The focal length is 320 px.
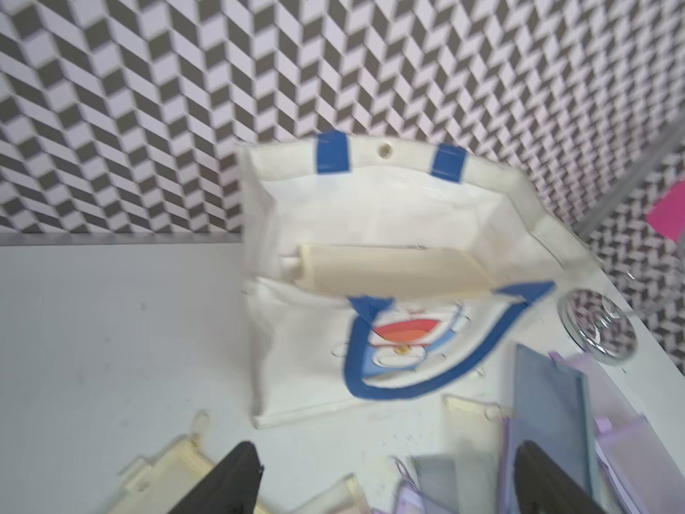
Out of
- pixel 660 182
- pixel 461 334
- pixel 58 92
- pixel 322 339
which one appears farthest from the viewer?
pixel 660 182

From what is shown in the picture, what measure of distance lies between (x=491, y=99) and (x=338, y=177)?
0.30m

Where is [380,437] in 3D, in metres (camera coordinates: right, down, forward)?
(0.047, 0.206, 0.371)

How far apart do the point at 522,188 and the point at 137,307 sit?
0.49m

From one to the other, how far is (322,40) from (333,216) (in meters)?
0.19

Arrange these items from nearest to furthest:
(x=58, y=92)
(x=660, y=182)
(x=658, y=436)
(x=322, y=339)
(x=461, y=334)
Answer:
(x=322, y=339), (x=461, y=334), (x=58, y=92), (x=658, y=436), (x=660, y=182)

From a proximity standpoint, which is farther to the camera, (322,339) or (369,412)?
(369,412)

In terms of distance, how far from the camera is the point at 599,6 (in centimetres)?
40.7

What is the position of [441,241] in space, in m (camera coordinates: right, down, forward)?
(0.139, -0.018, 0.426)

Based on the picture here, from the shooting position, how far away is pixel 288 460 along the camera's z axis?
0.34 m

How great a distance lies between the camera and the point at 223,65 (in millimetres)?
381

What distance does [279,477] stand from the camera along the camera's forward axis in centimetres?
33.0

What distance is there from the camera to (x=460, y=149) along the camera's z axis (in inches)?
14.70

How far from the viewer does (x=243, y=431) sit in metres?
0.35

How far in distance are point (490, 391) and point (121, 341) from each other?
483 mm

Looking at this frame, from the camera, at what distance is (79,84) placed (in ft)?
1.22

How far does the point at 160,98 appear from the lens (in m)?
0.39

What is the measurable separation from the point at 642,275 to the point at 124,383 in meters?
0.94

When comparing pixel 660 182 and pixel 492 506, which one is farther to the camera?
pixel 660 182

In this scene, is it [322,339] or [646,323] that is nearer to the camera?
[322,339]

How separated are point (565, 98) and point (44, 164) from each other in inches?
29.18

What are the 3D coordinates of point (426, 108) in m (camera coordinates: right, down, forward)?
(0.127, -0.204, 0.467)

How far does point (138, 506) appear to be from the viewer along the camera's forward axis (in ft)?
0.98
